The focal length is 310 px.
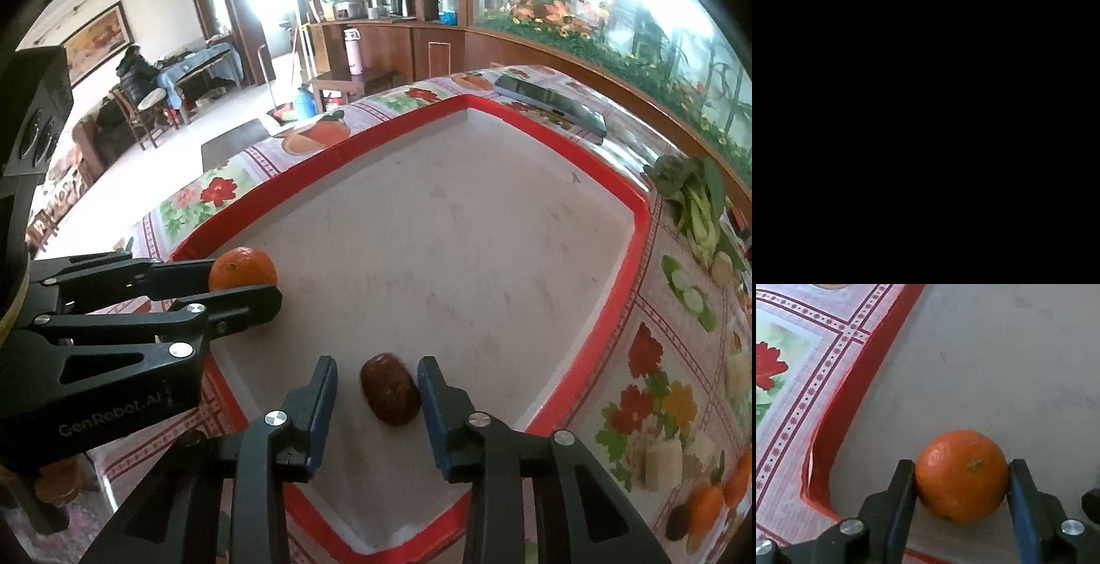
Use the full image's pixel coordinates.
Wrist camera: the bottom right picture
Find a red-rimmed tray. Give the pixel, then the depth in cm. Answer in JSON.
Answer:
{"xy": [895, 304], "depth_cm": 15.1}

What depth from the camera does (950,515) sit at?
0.108 m

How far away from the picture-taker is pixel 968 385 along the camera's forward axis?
6.48 inches

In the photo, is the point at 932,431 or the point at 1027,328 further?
the point at 1027,328

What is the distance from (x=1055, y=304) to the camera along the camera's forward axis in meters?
0.199

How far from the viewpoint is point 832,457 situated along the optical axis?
0.439 ft

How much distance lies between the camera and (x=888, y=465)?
143 mm

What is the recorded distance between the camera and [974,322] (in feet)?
0.603

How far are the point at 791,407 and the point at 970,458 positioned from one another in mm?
98

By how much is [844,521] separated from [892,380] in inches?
3.64

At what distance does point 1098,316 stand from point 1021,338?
0.258 ft

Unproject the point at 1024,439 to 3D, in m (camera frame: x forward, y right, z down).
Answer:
(0.154, 0.049, 0.008)

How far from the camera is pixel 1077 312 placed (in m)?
0.198

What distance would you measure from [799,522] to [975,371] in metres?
0.122

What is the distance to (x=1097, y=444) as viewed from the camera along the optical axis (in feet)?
0.508

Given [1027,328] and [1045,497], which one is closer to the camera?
[1045,497]

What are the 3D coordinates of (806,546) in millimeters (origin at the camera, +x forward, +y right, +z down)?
(80, -36, 36)

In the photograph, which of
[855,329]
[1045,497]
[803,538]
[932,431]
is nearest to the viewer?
[1045,497]
